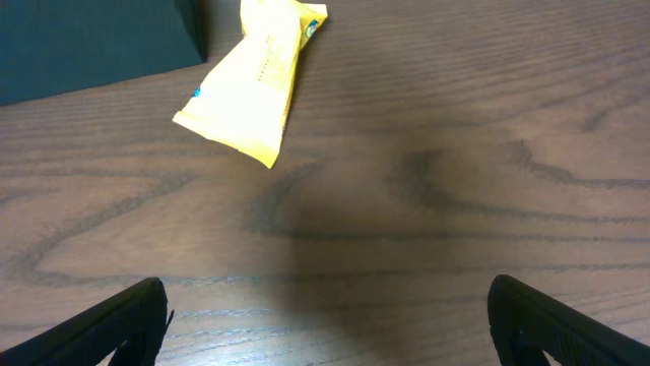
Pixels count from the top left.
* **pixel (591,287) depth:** 18.9 centimeters
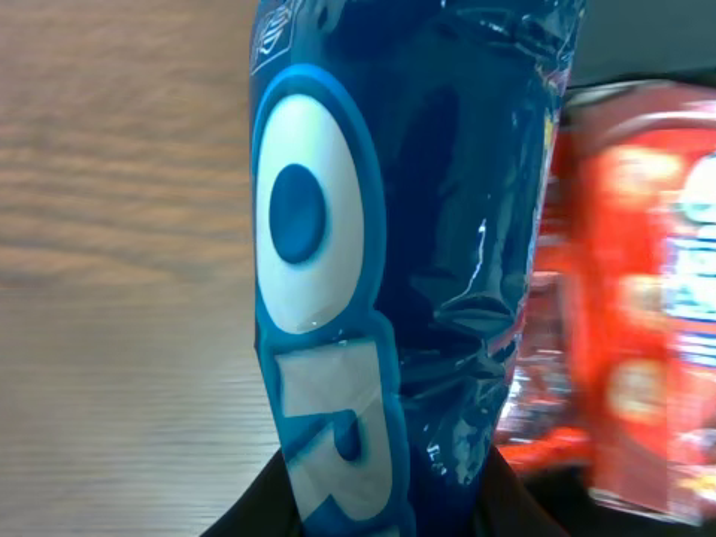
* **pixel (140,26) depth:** 24.9 centimeters
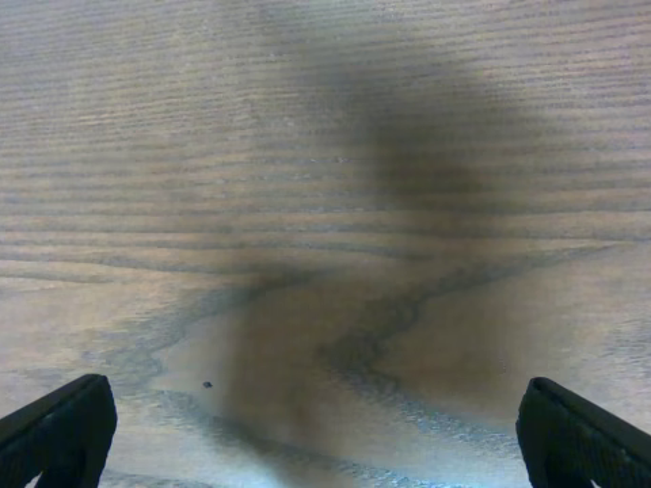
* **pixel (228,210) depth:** 18.5 centimeters
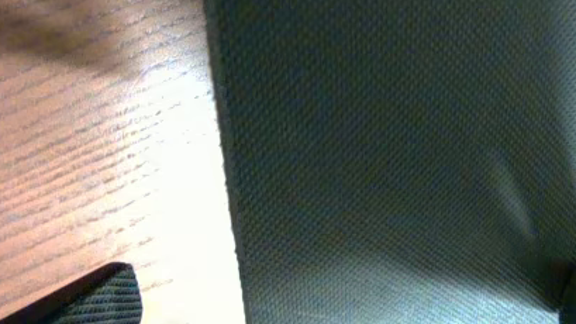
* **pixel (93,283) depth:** 9.0 centimeters
